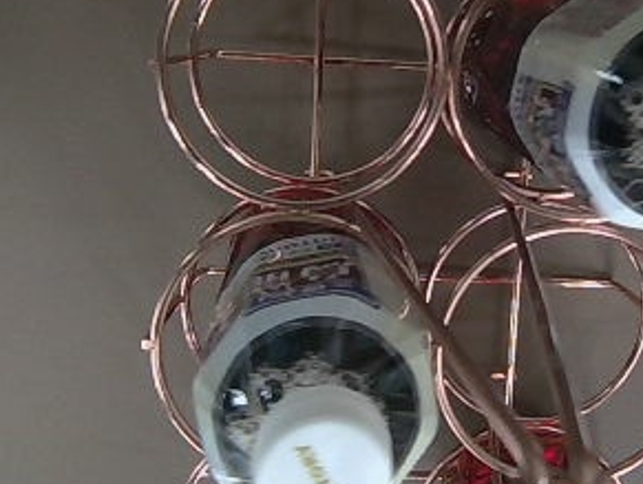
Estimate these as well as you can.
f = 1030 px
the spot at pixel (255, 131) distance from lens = 17 inches
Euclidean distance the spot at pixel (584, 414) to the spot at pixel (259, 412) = 9 inches
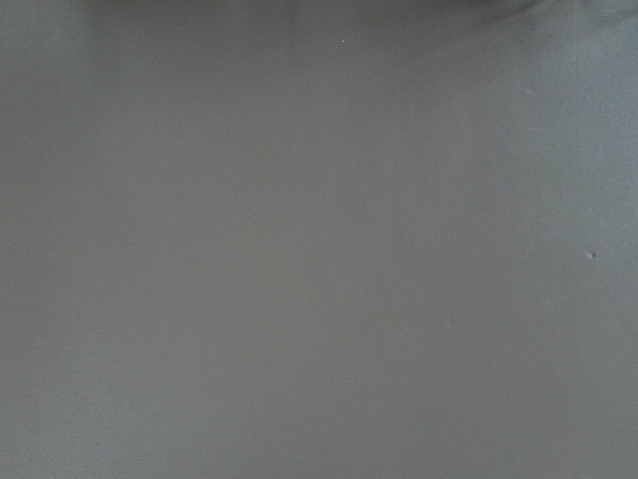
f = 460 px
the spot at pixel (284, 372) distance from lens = 14 inches
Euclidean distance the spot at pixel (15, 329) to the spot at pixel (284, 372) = 8 inches
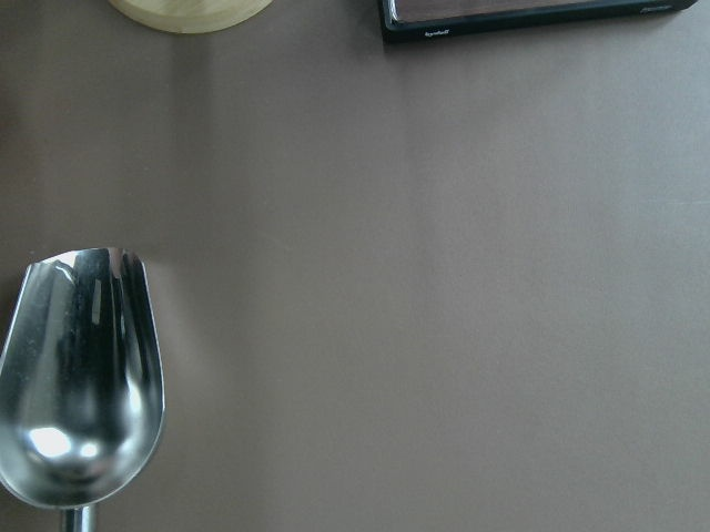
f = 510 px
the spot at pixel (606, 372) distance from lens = 13 inches
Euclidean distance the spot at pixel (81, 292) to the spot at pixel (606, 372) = 13 inches
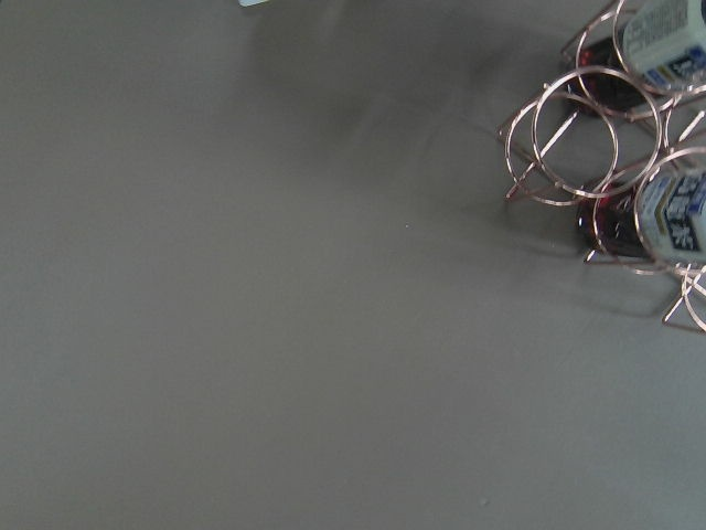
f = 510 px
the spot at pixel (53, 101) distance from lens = 16 inches
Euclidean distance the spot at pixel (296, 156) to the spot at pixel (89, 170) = 7 inches
